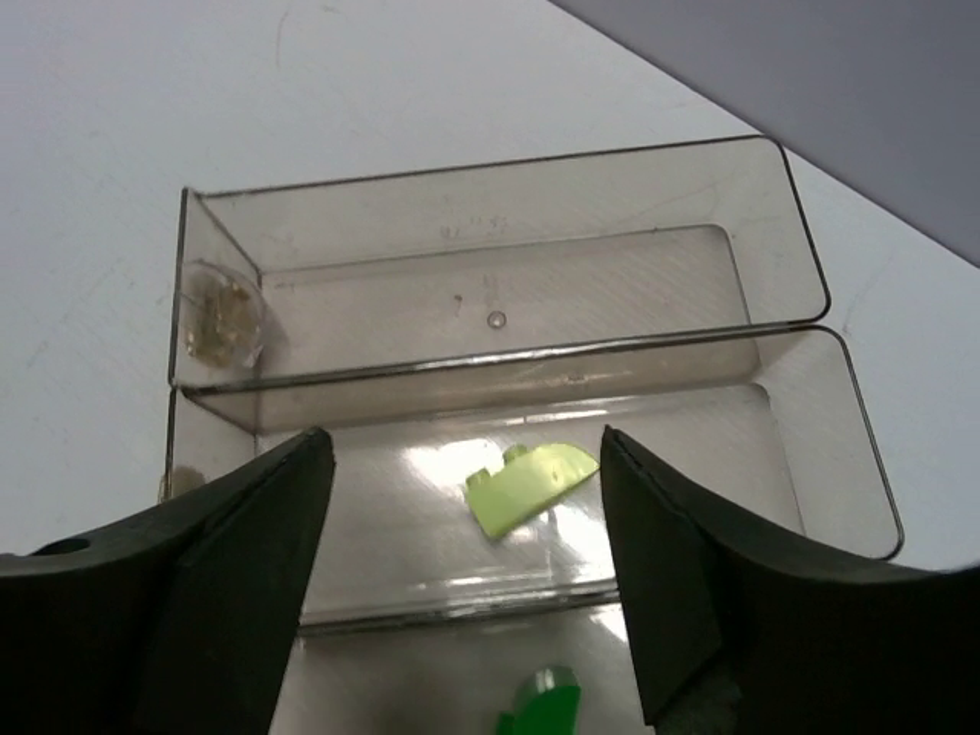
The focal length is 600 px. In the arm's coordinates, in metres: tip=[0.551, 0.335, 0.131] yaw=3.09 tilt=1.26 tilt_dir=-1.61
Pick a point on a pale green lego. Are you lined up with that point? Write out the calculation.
Pale green lego: at (536, 478)
Spot straight below the gripper: (477, 494)
Gap right in the image ≈ 0.021 m
Gap up in the image ≈ 0.006 m
Image right, in the arm's axes = (cos(yaw), sin(yaw)) = (cos(3.09), sin(3.09)) = (-0.999, 0.052)
Image up, in the arm's axes = (-sin(yaw), cos(yaw)) = (-0.052, -0.999)
Move = gap right · image right + gap up · image up = 0.021 · (-0.999, 0.052) + 0.006 · (-0.052, -0.999) = (-0.021, -0.005) m
Goal = tip + move = (0.551, 0.335) + (-0.021, -0.005) = (0.530, 0.330) m
Distance to move = √((-0.021)² + (-0.005)²) = 0.022 m
Lined up (within 0.02 m)? 0.022 ≥ 0.02, so no
